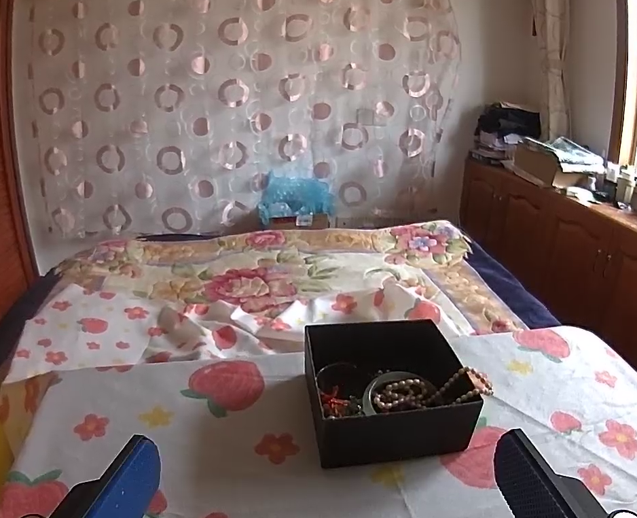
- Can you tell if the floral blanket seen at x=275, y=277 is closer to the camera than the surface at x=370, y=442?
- Nope
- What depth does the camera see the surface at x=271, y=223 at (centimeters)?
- 202.0 centimeters
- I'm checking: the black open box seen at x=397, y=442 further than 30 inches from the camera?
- Nope
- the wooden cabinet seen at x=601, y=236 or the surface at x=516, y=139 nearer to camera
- The wooden cabinet seen at x=601, y=236
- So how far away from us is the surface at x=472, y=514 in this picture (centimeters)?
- 24.8 centimeters
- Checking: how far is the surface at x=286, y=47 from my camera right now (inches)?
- 74.5 inches
